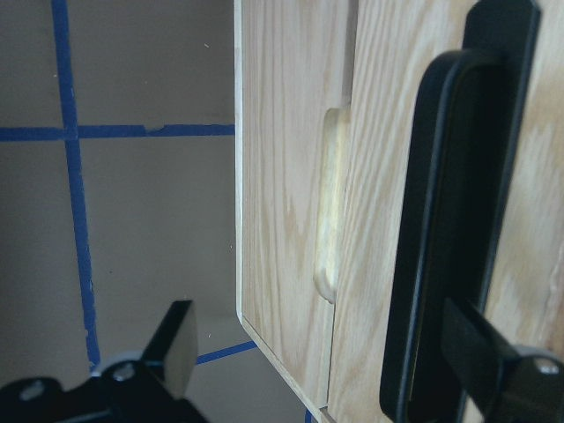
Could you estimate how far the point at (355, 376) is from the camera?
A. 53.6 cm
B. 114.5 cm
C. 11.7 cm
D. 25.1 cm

D

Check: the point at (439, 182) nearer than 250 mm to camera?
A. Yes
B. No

A

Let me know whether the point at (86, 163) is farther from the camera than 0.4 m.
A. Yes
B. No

B

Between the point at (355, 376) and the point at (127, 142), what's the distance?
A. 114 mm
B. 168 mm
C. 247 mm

C

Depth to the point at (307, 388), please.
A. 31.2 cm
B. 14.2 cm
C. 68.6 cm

A

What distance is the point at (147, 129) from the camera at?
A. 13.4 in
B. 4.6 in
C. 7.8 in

A

